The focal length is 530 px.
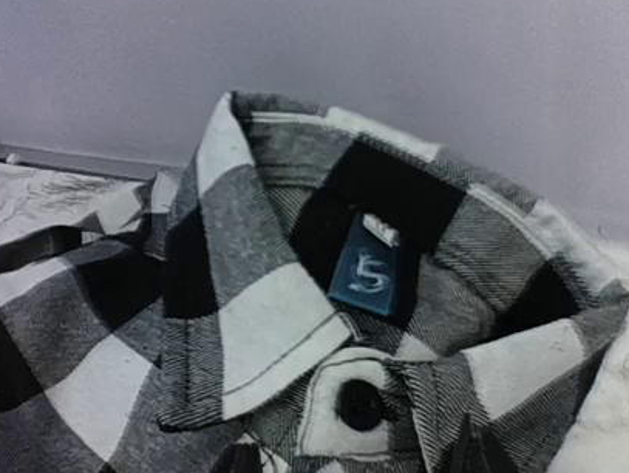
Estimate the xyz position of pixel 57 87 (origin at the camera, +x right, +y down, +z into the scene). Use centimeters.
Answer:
(-27.5, -15.4, 50.8)

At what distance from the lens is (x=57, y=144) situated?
2.012 ft

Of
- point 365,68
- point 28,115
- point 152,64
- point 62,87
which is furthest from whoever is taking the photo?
point 28,115

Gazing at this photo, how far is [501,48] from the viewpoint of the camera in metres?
0.29

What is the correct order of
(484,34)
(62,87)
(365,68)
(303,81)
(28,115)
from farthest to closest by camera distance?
1. (28,115)
2. (62,87)
3. (303,81)
4. (365,68)
5. (484,34)

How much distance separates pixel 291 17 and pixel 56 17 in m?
0.24

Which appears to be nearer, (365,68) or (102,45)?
(365,68)

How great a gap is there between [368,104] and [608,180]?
0.18 m

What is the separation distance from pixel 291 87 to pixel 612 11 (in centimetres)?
23.2

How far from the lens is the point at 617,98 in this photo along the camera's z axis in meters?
0.28

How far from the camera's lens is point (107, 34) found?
410 mm

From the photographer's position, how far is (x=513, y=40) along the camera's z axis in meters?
0.28

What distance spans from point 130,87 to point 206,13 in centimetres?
14.2

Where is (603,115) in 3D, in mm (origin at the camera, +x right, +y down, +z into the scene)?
(183, -75, 297)

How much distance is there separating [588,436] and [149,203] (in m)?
0.42

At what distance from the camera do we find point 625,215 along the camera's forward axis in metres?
0.35

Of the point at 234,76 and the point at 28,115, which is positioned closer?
the point at 234,76

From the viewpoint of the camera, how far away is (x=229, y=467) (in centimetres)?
8.2

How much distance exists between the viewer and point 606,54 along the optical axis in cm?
26.2

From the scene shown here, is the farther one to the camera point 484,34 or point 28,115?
point 28,115

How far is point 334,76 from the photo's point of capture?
36.2 cm

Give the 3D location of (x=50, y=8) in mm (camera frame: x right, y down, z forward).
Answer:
(-239, -198, 406)

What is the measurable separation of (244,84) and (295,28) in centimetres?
7.9
